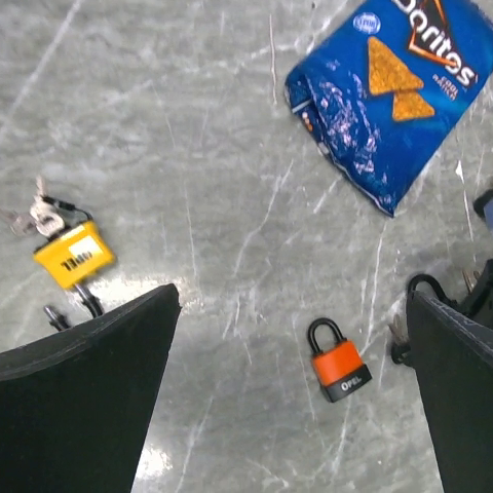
[request] is the yellow padlock at (75, 254) left of the jaws
[reply] yep
[request] Advance the TCP 2.2 inches along its approach direction: would it remain short of the yellow padlock at (75, 254)?
[reply] yep
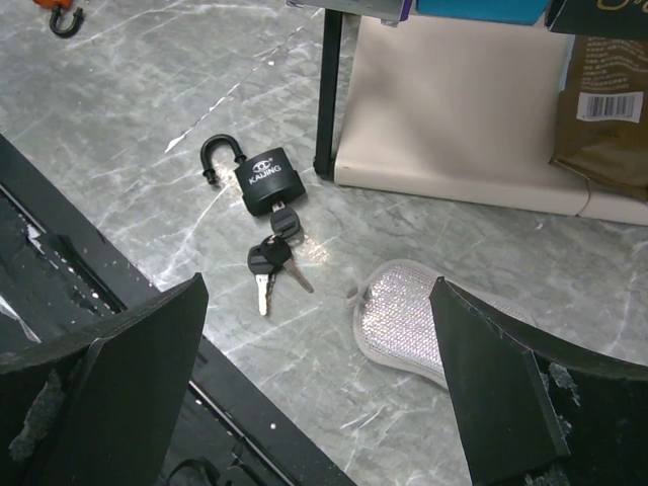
[request] is the black padlock at (269, 181) left of the jaws
[reply] yep
[request] Advance the TCP 4 inches along its approach direction: would it remain short of the black padlock at (269, 181)?
[reply] yep
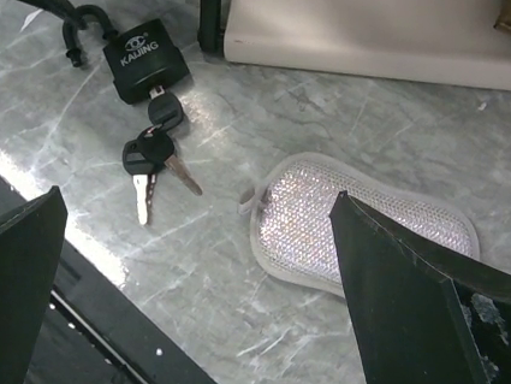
[request] is the spare keys at (147, 170) left of the jaws
[reply] yep
[request] Advance the TCP 7 inches along its approach direction: would it remain short of the spare keys at (147, 170)?
[reply] nope
